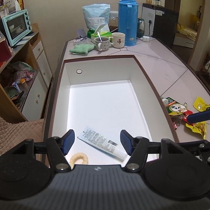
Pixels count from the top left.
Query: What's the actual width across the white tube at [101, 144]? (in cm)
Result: 3.4
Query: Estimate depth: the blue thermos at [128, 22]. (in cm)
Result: 57.6
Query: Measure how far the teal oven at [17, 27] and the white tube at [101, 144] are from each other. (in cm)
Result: 122.9
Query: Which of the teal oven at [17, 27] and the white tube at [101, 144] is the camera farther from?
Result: teal oven
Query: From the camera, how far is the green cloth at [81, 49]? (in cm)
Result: 62.7
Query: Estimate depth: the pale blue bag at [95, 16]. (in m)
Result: 0.667
